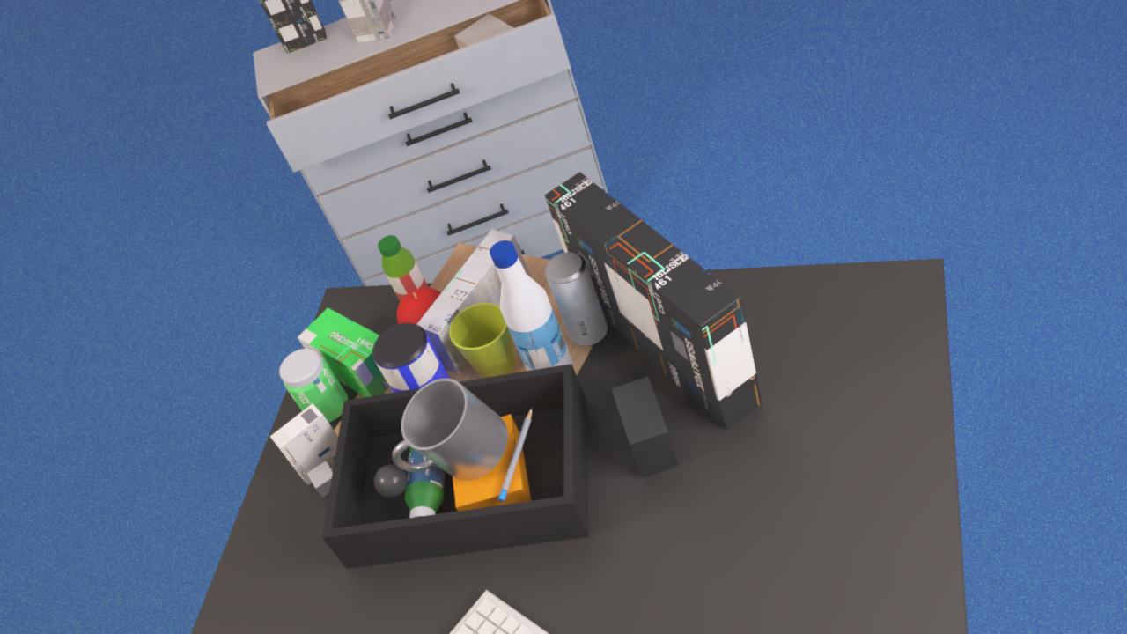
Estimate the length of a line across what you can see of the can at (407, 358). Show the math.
Real span ≈ 7.0 cm
Endpoints: (382, 372), (432, 346)
Span in pixels = √((432 − 382)² + (372 − 346)²) = 56 px
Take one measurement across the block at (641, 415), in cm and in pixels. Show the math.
Real span ≈ 11.1 cm
Endpoints: (630, 382), (660, 471)
Span in pixels = √((660 − 630)² + (471 − 382)²) = 94 px
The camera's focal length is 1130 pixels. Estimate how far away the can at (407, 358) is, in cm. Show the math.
Depth = focal length × real span / span in pixels = 1130 × 7.0 / 56 = 141.2 cm
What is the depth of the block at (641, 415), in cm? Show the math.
Depth = focal length × real span / span in pixels = 1130 × 11.1 / 94 = 133.4 cm
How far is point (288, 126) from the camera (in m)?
2.297
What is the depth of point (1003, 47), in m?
2.937
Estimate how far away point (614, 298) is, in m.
1.427
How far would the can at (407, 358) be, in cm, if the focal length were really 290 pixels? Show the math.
Depth = focal length × real span / span in pixels = 290 × 7.0 / 56 = 36.2 cm
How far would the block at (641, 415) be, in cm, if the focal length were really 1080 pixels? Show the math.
Depth = focal length × real span / span in pixels = 1080 × 11.1 / 94 = 127.5 cm
